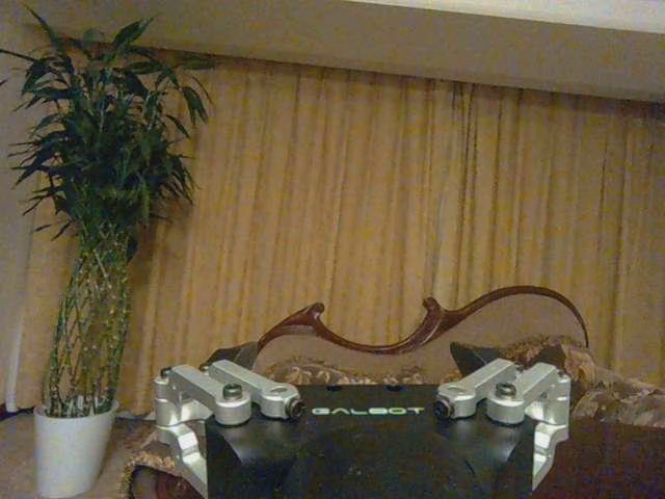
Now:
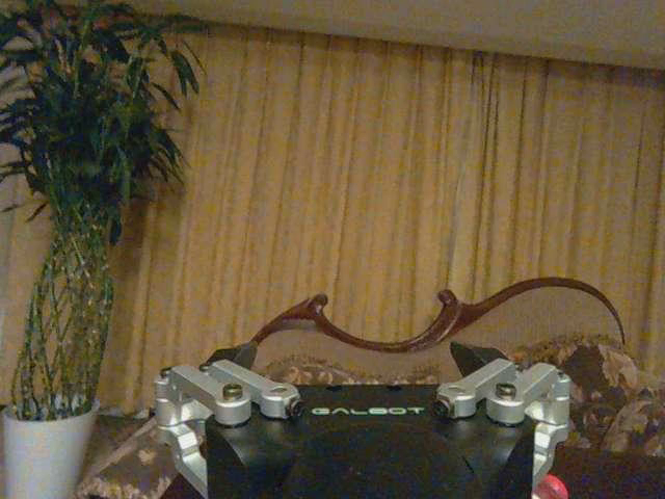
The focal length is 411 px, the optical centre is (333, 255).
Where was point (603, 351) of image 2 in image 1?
[565, 350]
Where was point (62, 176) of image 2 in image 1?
[89, 199]
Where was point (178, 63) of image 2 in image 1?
[189, 97]
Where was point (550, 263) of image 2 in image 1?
[524, 273]
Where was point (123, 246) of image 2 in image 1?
[138, 260]
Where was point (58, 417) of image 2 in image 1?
[81, 415]
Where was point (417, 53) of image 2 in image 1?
[402, 83]
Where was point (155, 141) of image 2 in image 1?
[170, 167]
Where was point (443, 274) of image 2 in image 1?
[427, 284]
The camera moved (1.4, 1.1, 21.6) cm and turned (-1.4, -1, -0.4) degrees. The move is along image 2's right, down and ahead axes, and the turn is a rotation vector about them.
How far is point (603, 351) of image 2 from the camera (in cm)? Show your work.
In image 1: (565, 350)
Lens distortion: small
Corrected for the turn = (565, 350) rotated by (1.4, 1, 0.4) degrees = (573, 342)
Parallax in x = 573 - 603 = -30 px
Pixels from centre = 573 - 333 = 240 px
Depth = (focal length * move right - pixels from centre * move ahead) / parallax = (411 * 1.4 - 240 * 21.6) / (-30) = (575.4 - 5184) / (-30) = -4608.6 / (-30) = 153.6 cm
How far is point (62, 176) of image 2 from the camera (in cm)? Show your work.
In image 1: (89, 199)
Lens distortion: small
Corrected for the turn = (89, 199) rotated by (1.4, 1, 0.4) degrees = (98, 188)
Parallax in x = 98 - 62 = 36 px
Pixels from centre = 98 - 333 = -235 px
Depth = (focal length * move right - pixels from centre * move ahead) / parallax = (411 * 1.4 - (-235) * 21.6) / 36 = (575.4 - (-5076)) / 36 = 5651.4 / 36 = 157.0 cm
